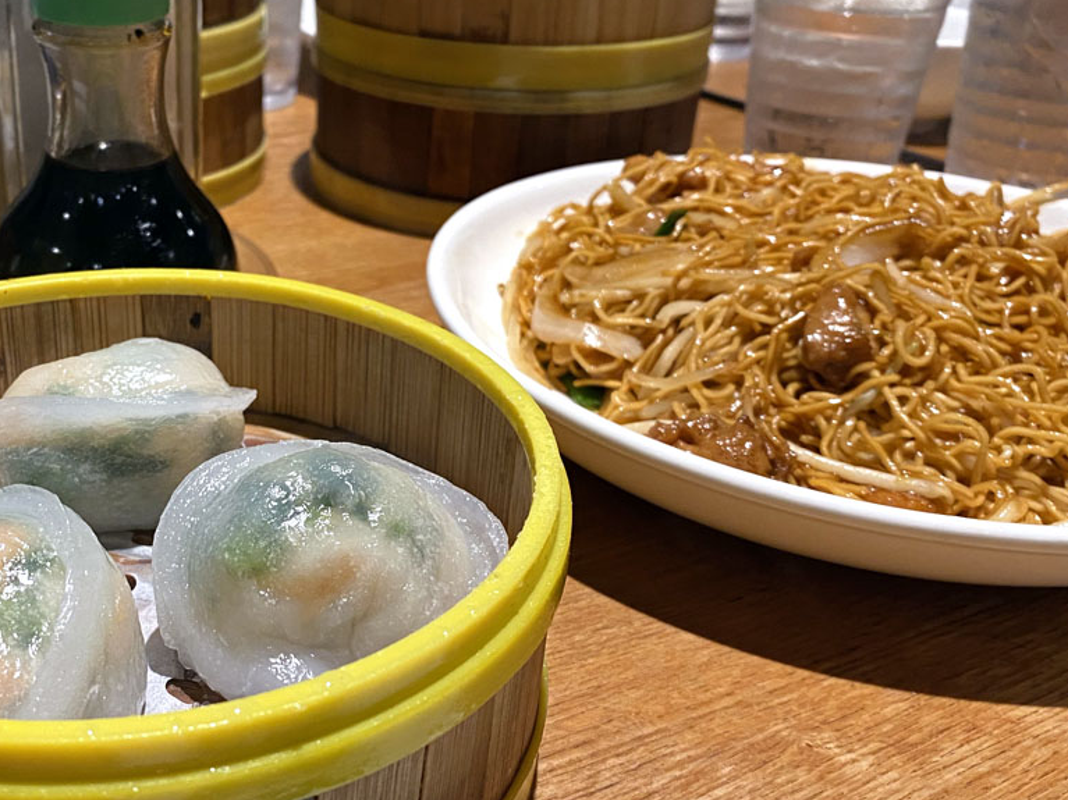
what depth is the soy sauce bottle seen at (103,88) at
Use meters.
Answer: 0.449
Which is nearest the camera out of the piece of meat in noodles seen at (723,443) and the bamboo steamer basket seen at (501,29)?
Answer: piece of meat in noodles
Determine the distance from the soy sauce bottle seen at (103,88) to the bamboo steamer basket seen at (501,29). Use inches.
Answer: 8.4
